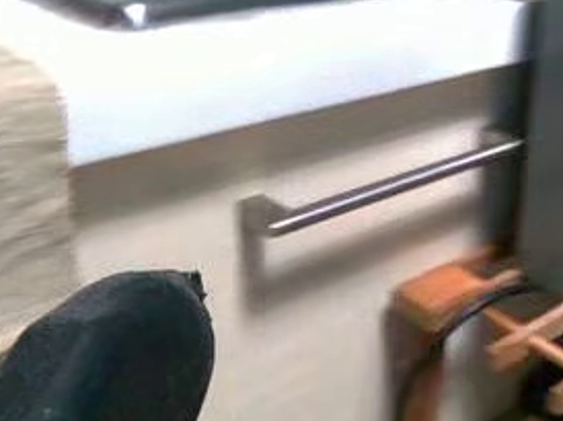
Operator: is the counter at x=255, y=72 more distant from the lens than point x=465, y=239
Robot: No
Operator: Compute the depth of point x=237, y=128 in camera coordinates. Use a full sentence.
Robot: The estimated depth of point x=237, y=128 from the camera is 37.9 cm.
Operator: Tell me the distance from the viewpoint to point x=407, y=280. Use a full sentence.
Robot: The distance between the lens and point x=407, y=280 is 49.5 cm.
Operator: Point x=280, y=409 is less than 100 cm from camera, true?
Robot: Yes
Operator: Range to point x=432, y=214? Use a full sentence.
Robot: From the lens, point x=432, y=214 is about 48.5 cm away.
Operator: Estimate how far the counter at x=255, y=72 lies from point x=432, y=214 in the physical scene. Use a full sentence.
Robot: Measured in 3D, the distance from point x=432, y=214 to the counter at x=255, y=72 is 16.8 cm.
